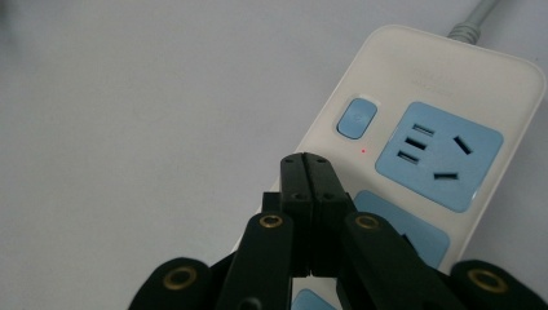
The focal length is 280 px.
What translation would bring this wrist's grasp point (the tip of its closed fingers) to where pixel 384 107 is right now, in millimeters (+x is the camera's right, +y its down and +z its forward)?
(36, -26, 2)

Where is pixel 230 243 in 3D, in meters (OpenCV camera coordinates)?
(-0.022, 0.045, 0.143)

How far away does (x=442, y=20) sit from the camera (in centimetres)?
14.9

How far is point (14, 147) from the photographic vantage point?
8.44 inches

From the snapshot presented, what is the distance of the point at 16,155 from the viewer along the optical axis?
21.1 centimetres

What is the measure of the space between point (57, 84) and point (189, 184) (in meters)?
0.158

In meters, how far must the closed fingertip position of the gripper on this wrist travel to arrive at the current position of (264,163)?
0.042

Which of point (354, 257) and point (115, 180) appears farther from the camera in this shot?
point (115, 180)

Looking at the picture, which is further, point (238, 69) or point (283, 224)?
point (238, 69)

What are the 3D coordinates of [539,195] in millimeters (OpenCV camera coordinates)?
(109, 17, 115)

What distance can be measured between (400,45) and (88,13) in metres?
0.259

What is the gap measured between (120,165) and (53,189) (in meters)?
0.055

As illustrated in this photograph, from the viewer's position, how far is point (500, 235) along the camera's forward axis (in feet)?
0.374

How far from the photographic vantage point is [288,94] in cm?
16.1

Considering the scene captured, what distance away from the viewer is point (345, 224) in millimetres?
69

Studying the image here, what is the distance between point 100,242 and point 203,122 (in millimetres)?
94

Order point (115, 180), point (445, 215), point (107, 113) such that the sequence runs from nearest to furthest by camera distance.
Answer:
point (445, 215) → point (115, 180) → point (107, 113)

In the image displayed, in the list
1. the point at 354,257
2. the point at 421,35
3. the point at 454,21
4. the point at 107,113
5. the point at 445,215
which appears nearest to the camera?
the point at 354,257

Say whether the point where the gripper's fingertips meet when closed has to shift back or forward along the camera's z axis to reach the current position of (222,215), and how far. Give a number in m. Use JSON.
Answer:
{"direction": "forward", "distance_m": 0.037}

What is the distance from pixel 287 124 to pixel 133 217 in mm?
105

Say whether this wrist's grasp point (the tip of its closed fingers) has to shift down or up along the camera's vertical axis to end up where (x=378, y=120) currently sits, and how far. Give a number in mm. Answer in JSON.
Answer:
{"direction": "up", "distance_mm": 20}

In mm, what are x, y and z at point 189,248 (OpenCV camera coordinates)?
(-45, 50, 149)

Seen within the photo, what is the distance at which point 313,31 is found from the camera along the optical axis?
170 millimetres

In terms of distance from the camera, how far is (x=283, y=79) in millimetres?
165

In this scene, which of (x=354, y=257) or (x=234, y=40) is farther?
(x=234, y=40)

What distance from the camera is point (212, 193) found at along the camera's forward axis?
0.509 feet

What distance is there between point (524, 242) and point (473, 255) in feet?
0.063
